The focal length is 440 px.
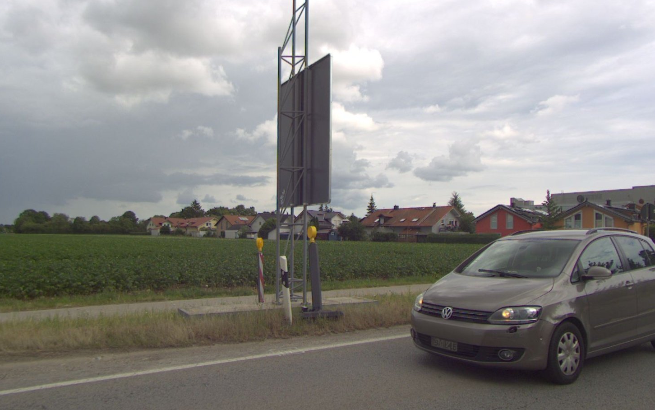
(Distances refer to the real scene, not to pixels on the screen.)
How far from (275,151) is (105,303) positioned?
5.24 metres

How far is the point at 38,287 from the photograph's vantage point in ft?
35.0

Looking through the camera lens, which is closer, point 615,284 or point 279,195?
point 615,284

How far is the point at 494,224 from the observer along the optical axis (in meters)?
70.7

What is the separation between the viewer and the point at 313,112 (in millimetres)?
8089

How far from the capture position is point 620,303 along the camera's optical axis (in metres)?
5.40

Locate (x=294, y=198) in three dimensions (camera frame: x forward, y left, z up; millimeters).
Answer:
(8530, 641, 129)

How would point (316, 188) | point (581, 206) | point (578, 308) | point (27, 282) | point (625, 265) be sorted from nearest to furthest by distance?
point (578, 308)
point (625, 265)
point (316, 188)
point (27, 282)
point (581, 206)

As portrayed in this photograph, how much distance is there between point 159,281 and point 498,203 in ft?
215

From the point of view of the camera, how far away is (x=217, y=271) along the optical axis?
14.5m

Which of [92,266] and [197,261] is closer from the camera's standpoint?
[92,266]

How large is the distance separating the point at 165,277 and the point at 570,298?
10.6 m

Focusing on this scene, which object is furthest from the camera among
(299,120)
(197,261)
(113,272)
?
(197,261)

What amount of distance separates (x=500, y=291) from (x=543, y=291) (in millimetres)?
439

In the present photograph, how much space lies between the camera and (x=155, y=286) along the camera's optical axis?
12.3 meters

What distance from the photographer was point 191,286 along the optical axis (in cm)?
1239

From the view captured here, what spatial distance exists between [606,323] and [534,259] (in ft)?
7.05

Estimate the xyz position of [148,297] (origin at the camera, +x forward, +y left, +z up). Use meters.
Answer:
(11.06, 4.63, -2.29)

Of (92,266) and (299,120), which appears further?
(92,266)

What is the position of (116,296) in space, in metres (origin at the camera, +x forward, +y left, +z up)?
(10.87, 5.40, -2.23)

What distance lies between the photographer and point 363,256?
1833cm

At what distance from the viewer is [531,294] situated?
4.99 metres

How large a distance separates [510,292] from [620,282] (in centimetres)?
150
